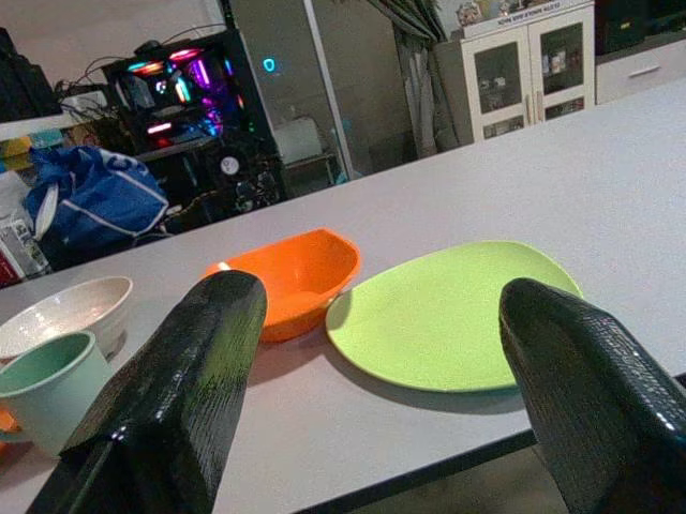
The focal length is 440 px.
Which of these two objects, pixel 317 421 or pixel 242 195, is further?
pixel 242 195

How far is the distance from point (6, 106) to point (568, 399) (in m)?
1.298

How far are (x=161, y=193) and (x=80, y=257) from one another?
221mm

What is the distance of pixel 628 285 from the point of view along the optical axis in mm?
372

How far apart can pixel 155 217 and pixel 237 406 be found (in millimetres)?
985

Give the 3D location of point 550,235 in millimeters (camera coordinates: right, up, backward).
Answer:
(221, 24, -484)

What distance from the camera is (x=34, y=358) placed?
0.379m

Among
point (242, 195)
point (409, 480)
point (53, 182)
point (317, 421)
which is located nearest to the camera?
point (409, 480)

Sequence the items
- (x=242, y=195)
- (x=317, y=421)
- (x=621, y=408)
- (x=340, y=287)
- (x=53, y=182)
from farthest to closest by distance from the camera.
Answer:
1. (x=242, y=195)
2. (x=53, y=182)
3. (x=340, y=287)
4. (x=317, y=421)
5. (x=621, y=408)

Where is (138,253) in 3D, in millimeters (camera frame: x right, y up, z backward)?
(-401, 7, -830)

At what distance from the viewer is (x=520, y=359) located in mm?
93

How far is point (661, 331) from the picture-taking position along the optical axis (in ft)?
1.041

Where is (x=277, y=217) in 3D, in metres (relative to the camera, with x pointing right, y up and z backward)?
(-0.137, 0.073, -0.829)

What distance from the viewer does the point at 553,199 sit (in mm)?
564

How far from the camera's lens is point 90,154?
0.951 m

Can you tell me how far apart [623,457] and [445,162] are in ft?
2.771

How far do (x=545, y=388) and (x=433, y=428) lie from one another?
0.750 ft

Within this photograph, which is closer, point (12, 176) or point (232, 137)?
point (12, 176)

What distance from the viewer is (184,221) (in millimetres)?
1048

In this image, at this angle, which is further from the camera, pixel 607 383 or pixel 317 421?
pixel 317 421

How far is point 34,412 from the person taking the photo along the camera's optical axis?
1.066 ft

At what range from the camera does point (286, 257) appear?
0.519 m

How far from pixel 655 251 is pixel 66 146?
1.274m
